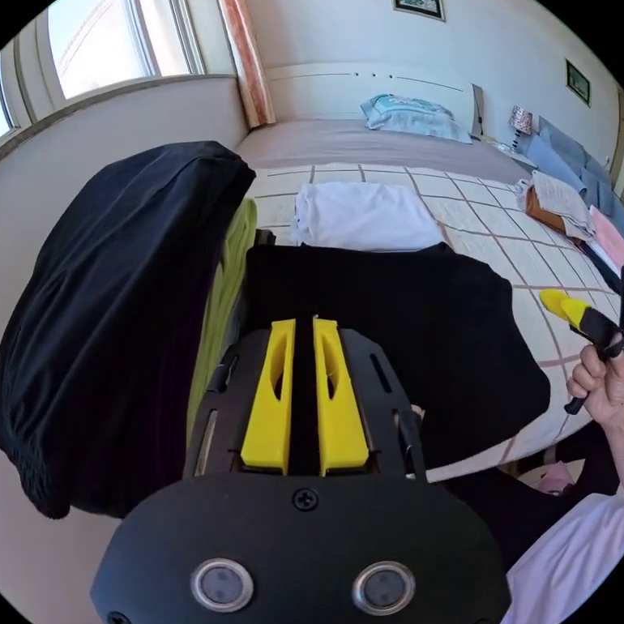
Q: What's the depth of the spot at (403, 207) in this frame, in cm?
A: about 41.9 centimeters
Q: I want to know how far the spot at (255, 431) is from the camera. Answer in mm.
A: about 66 millimeters
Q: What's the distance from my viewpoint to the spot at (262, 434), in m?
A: about 0.065 meters
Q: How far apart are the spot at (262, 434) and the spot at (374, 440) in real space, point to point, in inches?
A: about 1.4 inches
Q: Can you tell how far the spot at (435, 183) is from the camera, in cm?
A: about 68.9 centimeters
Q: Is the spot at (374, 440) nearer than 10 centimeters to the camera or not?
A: yes
